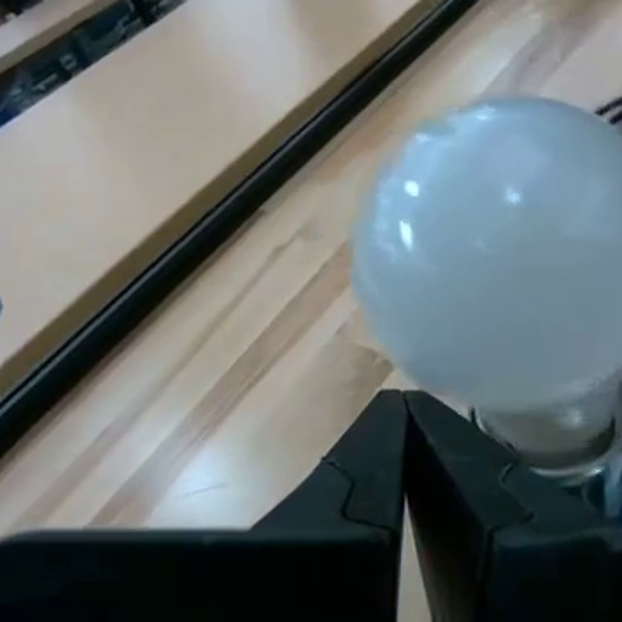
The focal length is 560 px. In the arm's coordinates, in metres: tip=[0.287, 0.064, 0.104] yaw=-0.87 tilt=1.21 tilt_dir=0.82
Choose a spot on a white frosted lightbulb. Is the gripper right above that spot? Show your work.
White frosted lightbulb: at (514, 270)
Where the gripper would land: below the image
Error right in the image ≈ 0.026 m
Error up in the image ≈ 0.008 m
Image right, in the arm's axes = (cos(yaw), sin(yaw)) = (cos(-0.87), sin(-0.87)) = (0.645, -0.764)
Image up, in the arm's axes = (-sin(yaw), cos(yaw)) = (0.764, 0.645)
Move = error right * image right + error up * image up = 0.026 * (0.645, -0.764) + 0.008 * (0.764, 0.645) = (0.023, -0.015) m
New position = tip + move = (0.287, 0.064) + (0.023, -0.015) = (0.310, 0.049) m
Distance to move = sqrt(0.023^2 + (-0.015)^2) = 0.027 m
Lined up (within 0.02 m)? 0.027 >= 0.02, so no
